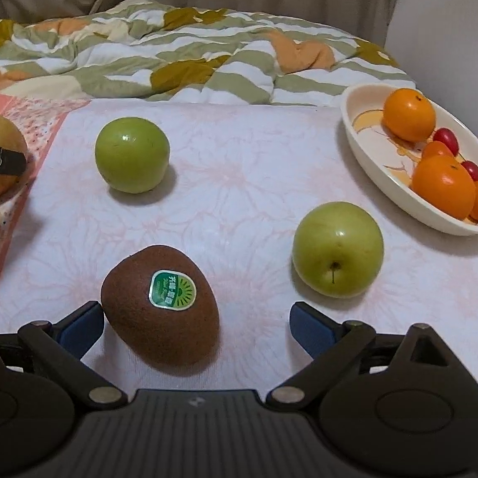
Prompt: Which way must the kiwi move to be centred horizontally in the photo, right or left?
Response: right

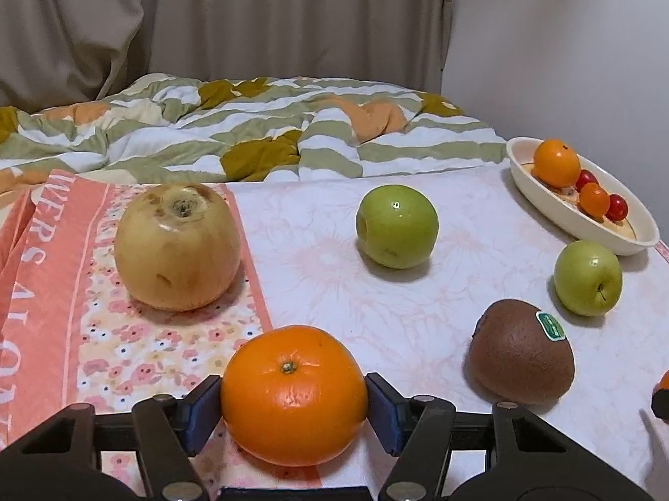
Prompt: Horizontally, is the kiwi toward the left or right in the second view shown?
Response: right

